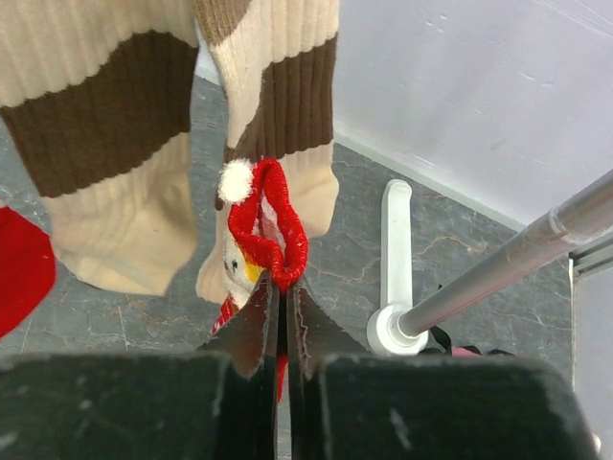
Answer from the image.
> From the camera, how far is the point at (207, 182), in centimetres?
46.6 cm from the camera.
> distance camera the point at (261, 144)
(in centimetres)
I'd estimate 15.8 cm.
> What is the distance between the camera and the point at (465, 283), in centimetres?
That's 30.2 cm.
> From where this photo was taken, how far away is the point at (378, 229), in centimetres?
It's 50.5 cm away.
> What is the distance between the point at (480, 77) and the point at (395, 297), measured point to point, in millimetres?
About 252 mm, straight-line.
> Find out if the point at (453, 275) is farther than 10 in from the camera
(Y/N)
Y
